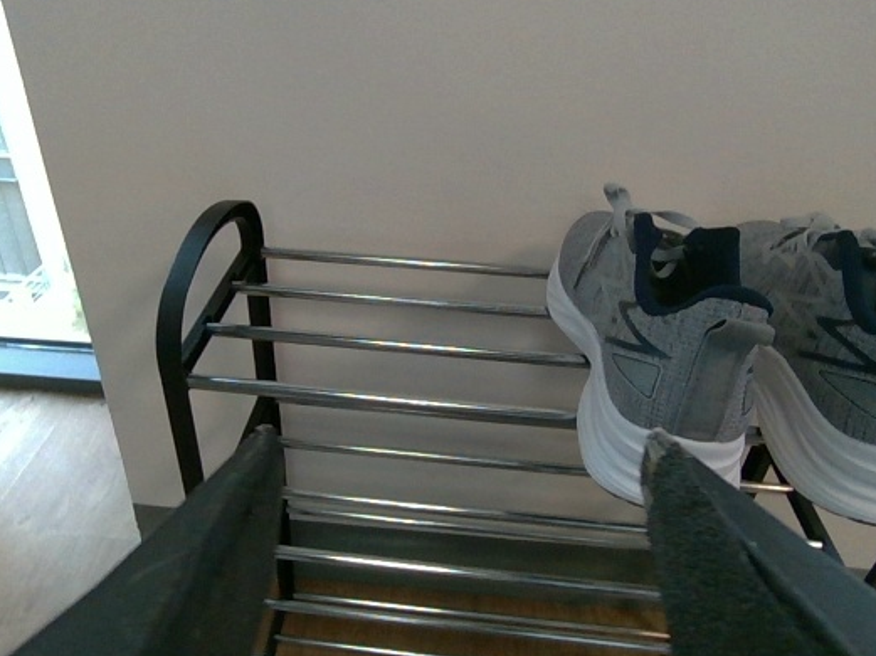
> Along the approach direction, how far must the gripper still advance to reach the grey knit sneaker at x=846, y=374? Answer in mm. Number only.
186
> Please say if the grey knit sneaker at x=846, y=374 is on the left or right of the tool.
right
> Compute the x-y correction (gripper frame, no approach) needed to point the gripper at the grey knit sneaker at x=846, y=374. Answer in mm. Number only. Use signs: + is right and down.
211, 121
